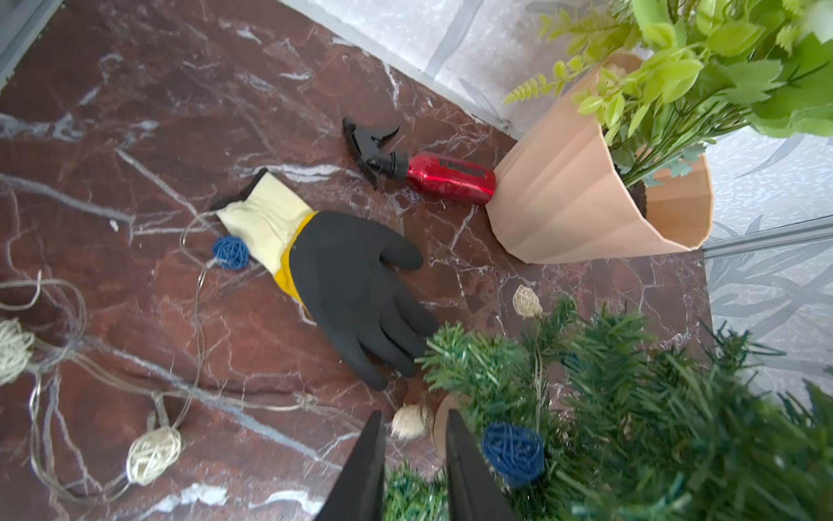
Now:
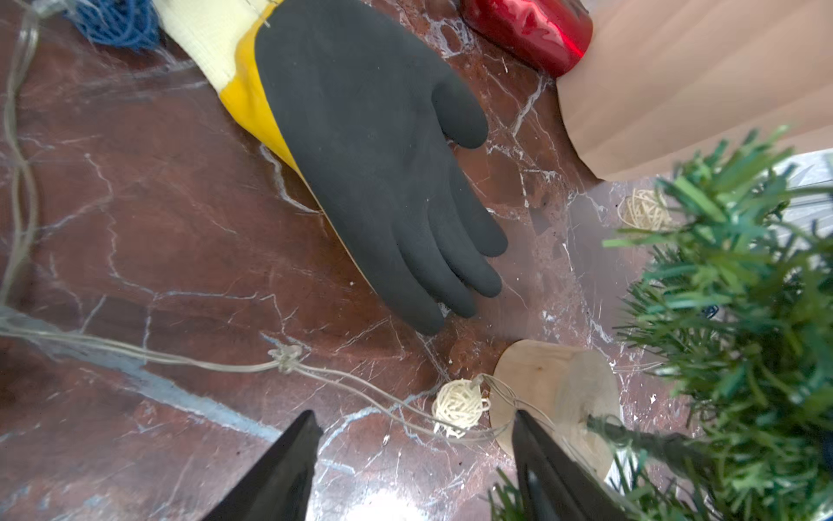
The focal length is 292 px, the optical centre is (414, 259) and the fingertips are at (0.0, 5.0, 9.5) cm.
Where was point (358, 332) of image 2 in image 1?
[344, 389]
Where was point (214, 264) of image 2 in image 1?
[271, 359]
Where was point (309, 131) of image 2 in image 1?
[312, 295]
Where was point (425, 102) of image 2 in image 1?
[375, 261]
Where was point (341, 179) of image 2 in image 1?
[328, 316]
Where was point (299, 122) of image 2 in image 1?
[307, 291]
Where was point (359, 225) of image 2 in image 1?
[337, 337]
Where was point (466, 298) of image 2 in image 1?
[408, 367]
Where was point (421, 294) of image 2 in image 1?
[373, 370]
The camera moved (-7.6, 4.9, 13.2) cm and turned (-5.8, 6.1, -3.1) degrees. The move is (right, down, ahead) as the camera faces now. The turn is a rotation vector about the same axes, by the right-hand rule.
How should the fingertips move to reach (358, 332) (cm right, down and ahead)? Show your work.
In image 1: (344, 389)
Lens distortion: small
Without the rotation = (344, 389) rotated by (5.8, -6.1, 3.1) degrees = (307, 354)
Shift in x = 307 - 358 = -51 px
Pixels from centre = 307 - 414 = -107 px
Depth = (focal length × move right - pixels from centre × move ahead) / shift = (292 × (-7.6) - (-107) × 13.2) / (-51) = (-2219.2 - (-1412.4)) / (-51) = -806.8 / (-51) = 15.8 cm
Right of the camera ≈ -3.0 cm
Down from the camera ≈ 3.7 cm
Offset = (right, down, depth) - fingertips = (-3.0, 3.7, 15.8) - (0.0, 5.0, 9.5) = (-3.0, -1.3, 6.3) cm
Would closing now pinch that exact spot? no
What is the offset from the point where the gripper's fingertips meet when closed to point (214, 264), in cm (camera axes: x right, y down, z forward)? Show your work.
In image 1: (271, 359)
Lens distortion: small, but non-square pixels can throw off triangulation
Depth ≈ 12.8 cm
Right of the camera = (x - centre x) × depth / focal length = (214 - 414) × 12.8 / 292 = -8.8 cm
Down from the camera = (y - centre y) × depth / focal length = (264 - 259) × 12.8 / 292 = 0.2 cm
Offset = (right, down, depth) - fingertips = (-8.8, 0.2, 12.8) - (0.0, 5.0, 9.5) = (-8.8, -4.8, 3.3) cm
Would closing now pinch that exact spot? no
